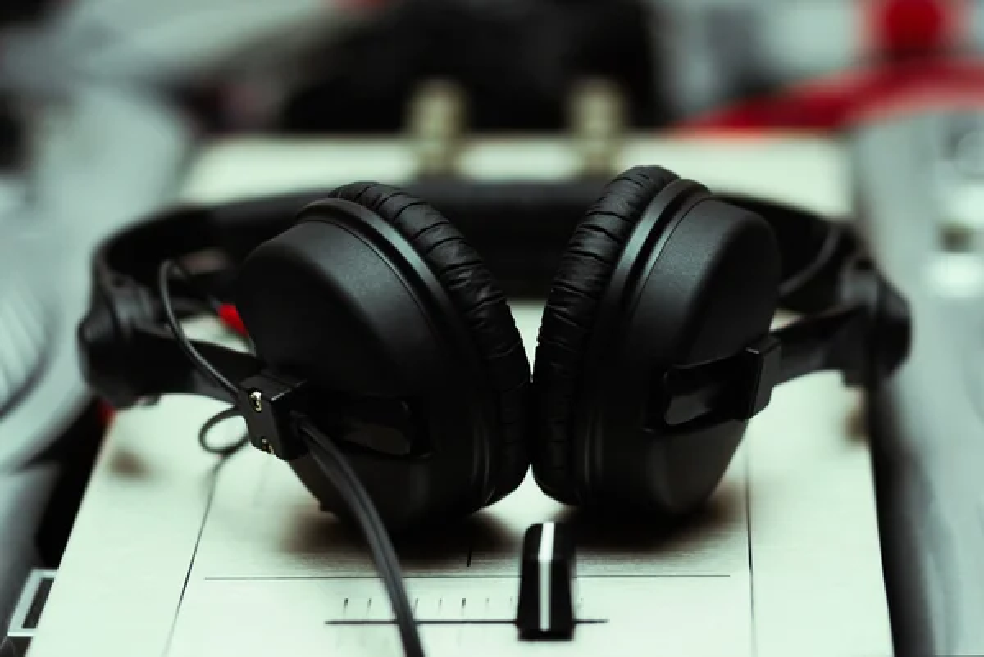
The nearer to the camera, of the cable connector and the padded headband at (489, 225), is the cable connector.
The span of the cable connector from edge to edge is 0.012 m.
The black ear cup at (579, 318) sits 0.472 m from the camera.
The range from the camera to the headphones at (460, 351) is 0.473 m.
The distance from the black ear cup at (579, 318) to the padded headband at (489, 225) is 0.155 m.
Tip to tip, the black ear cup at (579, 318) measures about 0.068 m.
